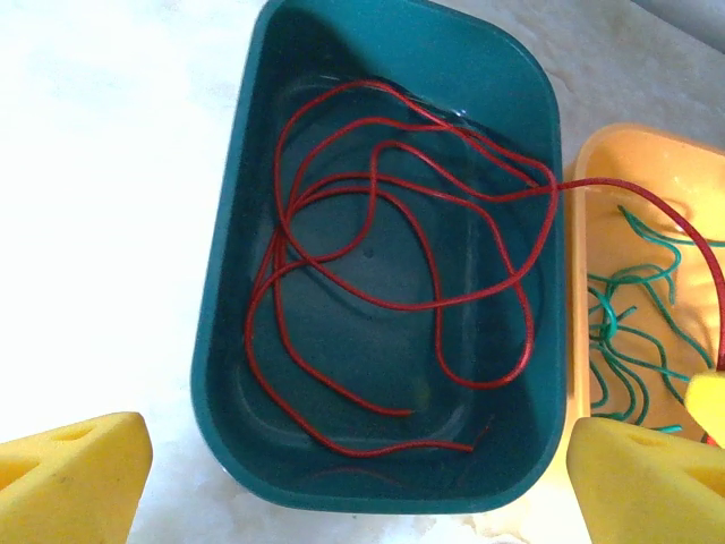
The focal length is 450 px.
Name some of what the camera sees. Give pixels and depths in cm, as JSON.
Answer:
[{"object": "teal bin", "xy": [453, 68], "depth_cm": 26.4}]

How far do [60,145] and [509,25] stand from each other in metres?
0.316

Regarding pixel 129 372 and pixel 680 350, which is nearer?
pixel 129 372

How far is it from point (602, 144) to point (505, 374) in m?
0.142

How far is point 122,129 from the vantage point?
23.8cm

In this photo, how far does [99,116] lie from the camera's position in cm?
23.6

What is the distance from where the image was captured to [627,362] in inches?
11.61

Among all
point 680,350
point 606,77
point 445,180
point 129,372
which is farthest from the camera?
point 606,77

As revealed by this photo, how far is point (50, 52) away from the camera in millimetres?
236

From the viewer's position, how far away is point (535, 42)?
341 mm

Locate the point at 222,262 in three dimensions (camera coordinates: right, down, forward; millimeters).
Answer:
(-51, -5, 173)

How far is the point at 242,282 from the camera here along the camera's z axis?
0.752ft

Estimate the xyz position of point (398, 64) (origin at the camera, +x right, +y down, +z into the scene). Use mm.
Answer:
(26, -126, 264)

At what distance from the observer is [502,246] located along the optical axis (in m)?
0.254

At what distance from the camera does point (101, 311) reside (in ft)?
0.709

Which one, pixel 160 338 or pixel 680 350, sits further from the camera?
pixel 680 350

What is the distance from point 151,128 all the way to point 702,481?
0.265m

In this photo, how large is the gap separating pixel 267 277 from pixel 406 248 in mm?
84
